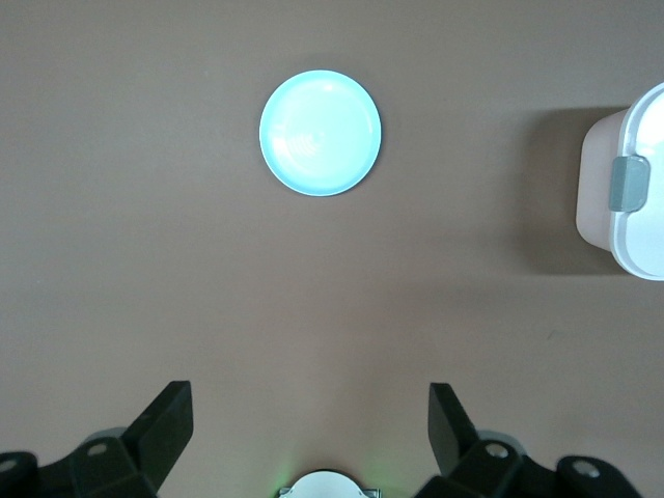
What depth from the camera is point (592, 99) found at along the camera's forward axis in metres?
0.60

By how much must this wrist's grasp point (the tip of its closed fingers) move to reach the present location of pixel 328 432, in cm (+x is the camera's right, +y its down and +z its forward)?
(-0.2, 26.1, 56.0)

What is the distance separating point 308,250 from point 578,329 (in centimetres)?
47.0

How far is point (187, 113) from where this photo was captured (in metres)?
0.63

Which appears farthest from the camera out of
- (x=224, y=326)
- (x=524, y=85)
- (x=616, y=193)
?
(x=224, y=326)

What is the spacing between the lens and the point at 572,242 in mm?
642

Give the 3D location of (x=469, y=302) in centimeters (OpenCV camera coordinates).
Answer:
(22.3, 8.2, 66.8)

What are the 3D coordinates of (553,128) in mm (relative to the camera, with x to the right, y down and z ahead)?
(334, -192, 611)

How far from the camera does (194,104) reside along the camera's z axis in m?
0.63

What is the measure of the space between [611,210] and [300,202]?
0.43 m

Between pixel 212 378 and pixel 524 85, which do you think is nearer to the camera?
pixel 524 85

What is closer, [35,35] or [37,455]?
[35,35]

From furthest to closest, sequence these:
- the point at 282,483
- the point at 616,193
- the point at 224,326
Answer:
the point at 282,483
the point at 224,326
the point at 616,193

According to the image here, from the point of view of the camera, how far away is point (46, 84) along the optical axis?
0.63m

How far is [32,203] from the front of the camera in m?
0.67

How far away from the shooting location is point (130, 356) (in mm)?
715

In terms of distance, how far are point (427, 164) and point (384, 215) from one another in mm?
104

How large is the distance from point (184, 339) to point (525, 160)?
640mm

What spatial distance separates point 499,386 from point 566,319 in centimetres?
16.1

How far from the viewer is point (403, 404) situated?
0.71 meters

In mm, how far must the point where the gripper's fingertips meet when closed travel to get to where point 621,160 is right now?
492

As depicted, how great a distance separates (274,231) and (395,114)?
0.875 ft

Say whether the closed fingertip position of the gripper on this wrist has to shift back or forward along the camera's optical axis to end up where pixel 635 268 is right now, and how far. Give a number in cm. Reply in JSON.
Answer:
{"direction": "forward", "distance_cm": 33.1}

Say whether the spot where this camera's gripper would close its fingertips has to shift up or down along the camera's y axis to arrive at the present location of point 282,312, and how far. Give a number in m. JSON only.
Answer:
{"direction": "down", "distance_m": 0.039}

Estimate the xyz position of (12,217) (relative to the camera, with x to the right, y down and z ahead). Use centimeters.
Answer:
(-54.8, -6.1, 67.7)

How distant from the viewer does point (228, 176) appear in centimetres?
64.9

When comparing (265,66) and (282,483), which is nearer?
(265,66)
